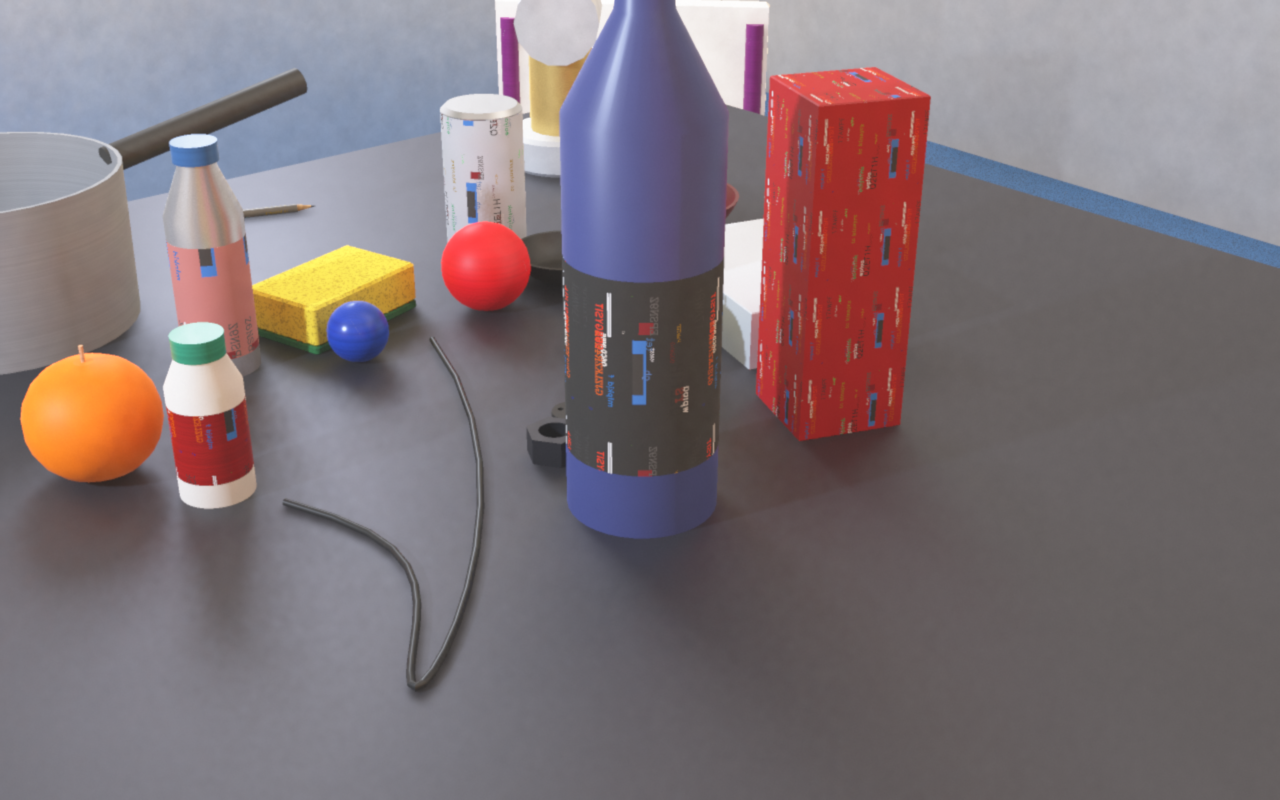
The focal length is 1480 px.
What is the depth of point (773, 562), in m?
0.811
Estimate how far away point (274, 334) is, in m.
1.067
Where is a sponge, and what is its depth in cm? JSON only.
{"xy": [324, 289], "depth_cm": 106.3}
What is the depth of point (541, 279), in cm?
115.2
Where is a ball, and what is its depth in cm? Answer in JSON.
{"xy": [485, 266], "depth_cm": 107.9}
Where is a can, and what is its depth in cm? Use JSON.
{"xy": [483, 162], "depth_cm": 117.8}
